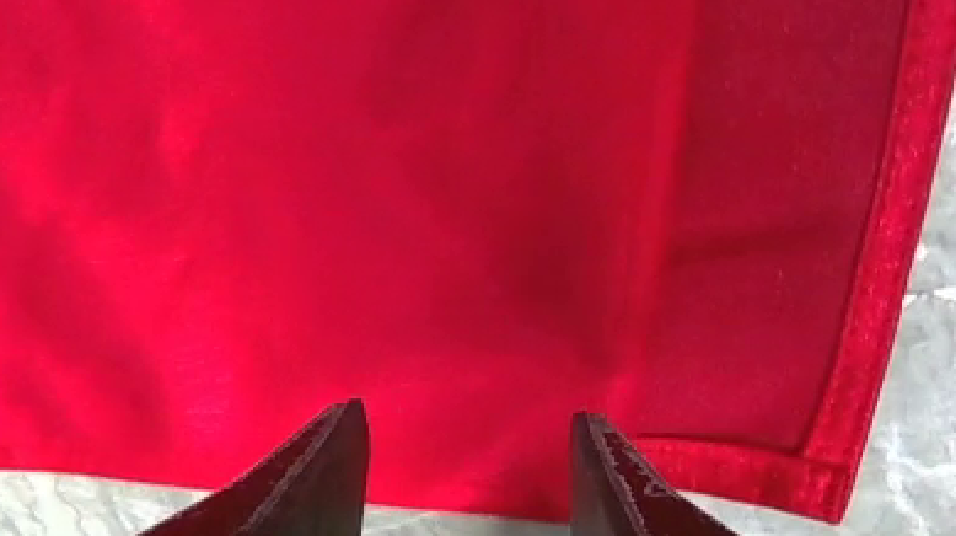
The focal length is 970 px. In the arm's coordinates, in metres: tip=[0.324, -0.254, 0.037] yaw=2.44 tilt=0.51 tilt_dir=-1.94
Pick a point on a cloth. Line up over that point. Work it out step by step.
Cloth: at (200, 82)
Spot straight below the gripper: (497, 369)
Gap right in the picture: about -0.049 m
Gap up in the picture: about 0.049 m
Picture right, in the arm's axes = (cos(yaw), sin(yaw)) = (cos(2.44), sin(2.44)) = (-0.764, 0.645)
Picture up, in the arm's axes = (-sin(yaw), cos(yaw)) = (-0.645, -0.764)
Move = gap right * picture right + gap up * picture up = -0.049 * (-0.764, 0.645) + 0.049 * (-0.645, -0.764) = (0.006, -0.069) m
Goal = tip + move = (0.324, -0.254) + (0.006, -0.069) = (0.330, -0.323) m
Distance to move = sqrt(0.006^2 + (-0.069)^2) = 0.069 m
Lined up already (within 0.02 m)? 0.069 >= 0.02, so no
